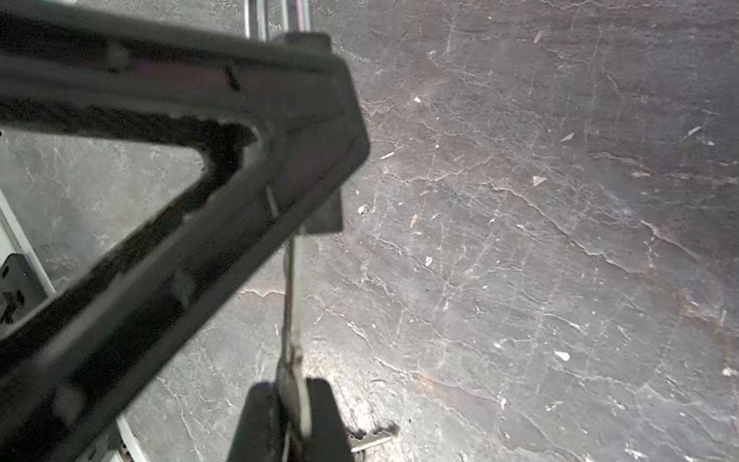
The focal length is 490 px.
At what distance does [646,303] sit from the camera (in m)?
0.244

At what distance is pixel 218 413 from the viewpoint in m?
0.321

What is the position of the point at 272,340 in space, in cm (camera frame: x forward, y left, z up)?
(31.2, 6.2, -6.1)

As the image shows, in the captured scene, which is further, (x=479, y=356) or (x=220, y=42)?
(x=479, y=356)

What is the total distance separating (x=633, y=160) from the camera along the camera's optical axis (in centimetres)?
24.9

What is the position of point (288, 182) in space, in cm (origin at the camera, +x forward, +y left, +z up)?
(6.5, 1.1, 0.6)

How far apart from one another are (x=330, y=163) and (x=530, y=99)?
224mm

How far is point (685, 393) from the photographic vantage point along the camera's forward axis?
238 mm

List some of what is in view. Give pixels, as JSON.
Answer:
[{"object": "thin silver key", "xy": [291, 309]}]

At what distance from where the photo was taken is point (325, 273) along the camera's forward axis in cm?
30.3

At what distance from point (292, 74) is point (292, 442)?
5.5 centimetres

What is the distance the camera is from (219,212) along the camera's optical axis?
0.059m

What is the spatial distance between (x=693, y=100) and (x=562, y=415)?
0.145 meters

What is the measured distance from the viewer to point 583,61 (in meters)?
0.259

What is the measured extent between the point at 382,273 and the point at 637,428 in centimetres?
12.5

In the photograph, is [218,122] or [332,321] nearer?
[218,122]

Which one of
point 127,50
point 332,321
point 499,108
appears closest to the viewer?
point 127,50

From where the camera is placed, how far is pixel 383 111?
298mm
